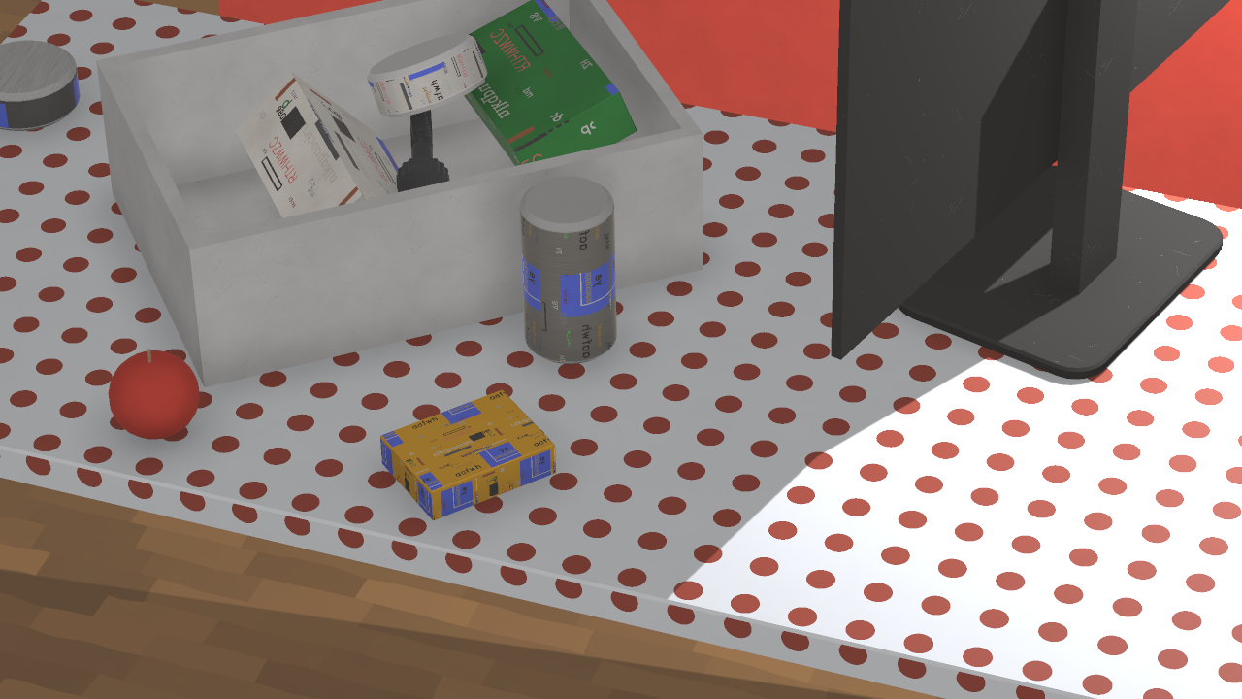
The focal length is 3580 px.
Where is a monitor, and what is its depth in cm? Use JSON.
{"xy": [976, 144], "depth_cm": 241.7}
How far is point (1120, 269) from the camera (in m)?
2.614
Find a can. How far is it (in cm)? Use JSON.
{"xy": [427, 75], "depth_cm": 260.3}
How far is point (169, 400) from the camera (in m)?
2.454
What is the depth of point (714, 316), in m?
2.593
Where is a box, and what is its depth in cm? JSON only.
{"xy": [544, 88], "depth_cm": 263.5}
